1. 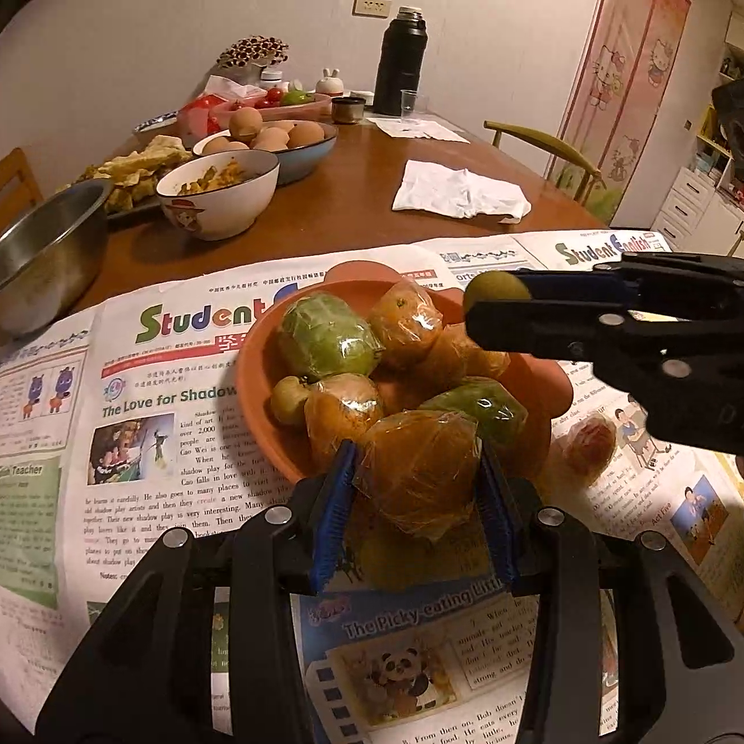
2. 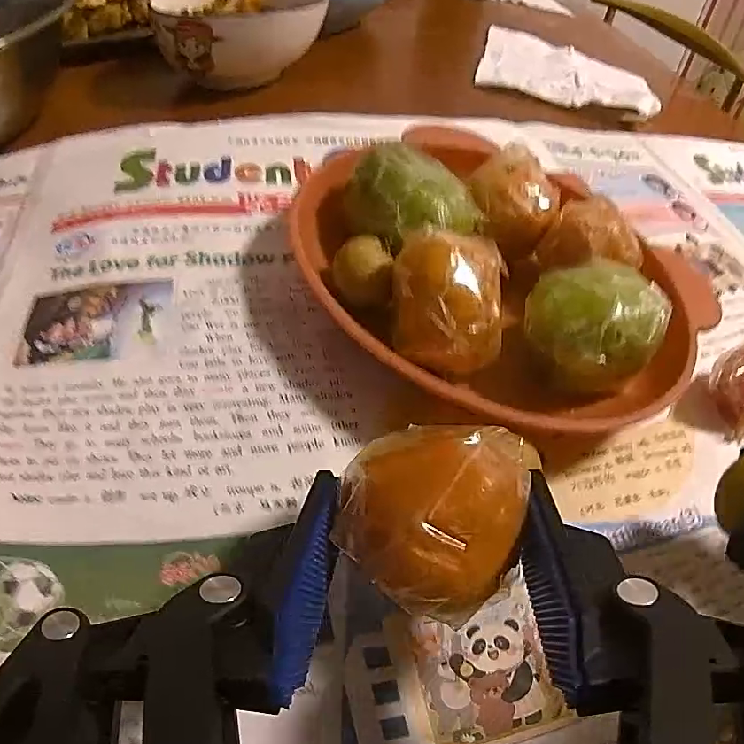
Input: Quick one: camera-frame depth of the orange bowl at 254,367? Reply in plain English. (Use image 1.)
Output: 0.161m or so.
